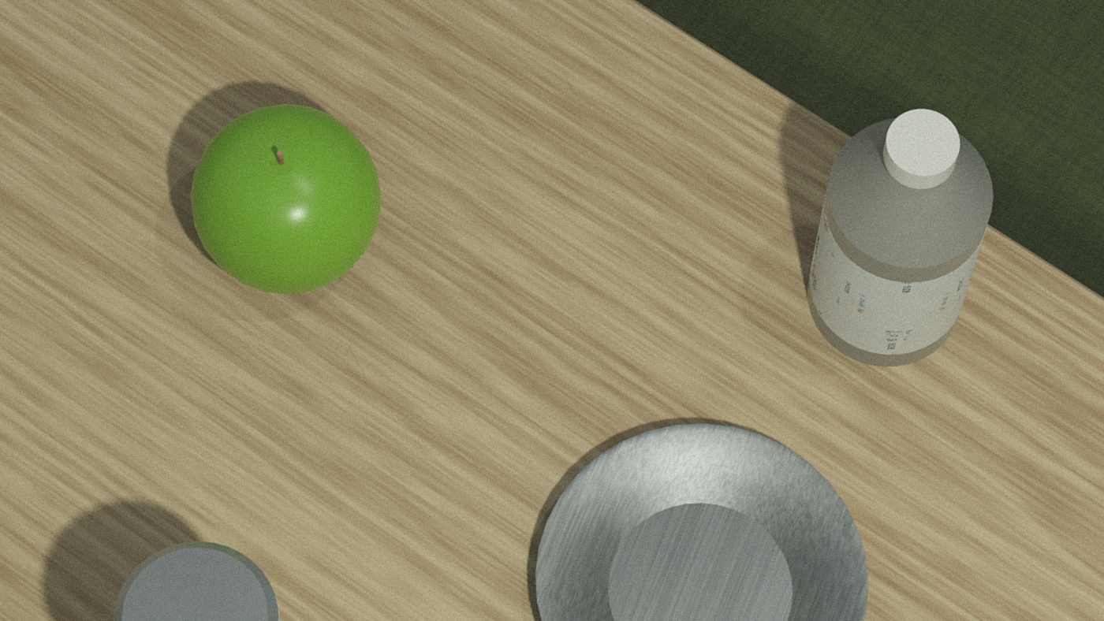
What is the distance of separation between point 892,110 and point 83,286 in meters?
1.173

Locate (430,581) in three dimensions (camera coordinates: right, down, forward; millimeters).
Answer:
(-52, 117, 1568)

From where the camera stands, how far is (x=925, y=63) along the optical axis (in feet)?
8.865

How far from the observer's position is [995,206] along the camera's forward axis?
2.658 m

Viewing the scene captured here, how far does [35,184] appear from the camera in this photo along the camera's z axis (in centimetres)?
163.7

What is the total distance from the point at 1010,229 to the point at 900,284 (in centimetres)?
114.7

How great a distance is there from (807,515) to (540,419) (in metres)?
0.126

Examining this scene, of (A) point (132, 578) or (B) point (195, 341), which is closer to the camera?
(A) point (132, 578)

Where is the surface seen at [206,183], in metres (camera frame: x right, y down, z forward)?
(-0.150, -0.055, 1.569)

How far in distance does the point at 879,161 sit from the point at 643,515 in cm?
19.7

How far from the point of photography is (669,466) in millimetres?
1576

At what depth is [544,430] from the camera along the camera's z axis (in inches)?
62.78

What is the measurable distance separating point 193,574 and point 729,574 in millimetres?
254

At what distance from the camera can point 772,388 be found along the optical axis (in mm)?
1603

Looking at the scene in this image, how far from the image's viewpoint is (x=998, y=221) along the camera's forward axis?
2.654 meters

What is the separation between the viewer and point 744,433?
1575mm

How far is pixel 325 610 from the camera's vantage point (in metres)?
1.562

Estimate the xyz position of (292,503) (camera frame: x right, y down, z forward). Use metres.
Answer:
(-0.113, 0.085, 1.580)

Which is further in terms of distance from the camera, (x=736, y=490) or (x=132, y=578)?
(x=736, y=490)

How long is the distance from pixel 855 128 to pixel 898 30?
0.289 feet
